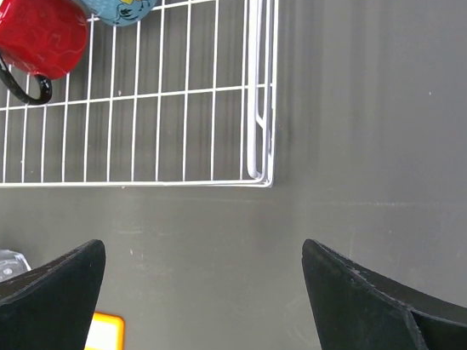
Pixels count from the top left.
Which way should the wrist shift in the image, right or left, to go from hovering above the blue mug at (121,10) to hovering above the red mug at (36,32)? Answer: left
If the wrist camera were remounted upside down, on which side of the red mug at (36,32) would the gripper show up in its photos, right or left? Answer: left
